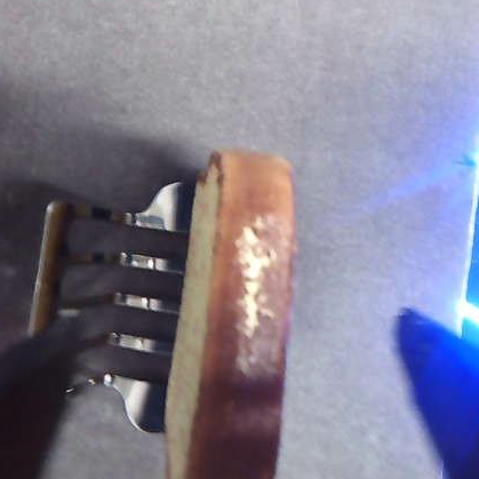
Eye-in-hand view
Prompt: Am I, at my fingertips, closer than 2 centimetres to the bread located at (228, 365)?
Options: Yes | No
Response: No

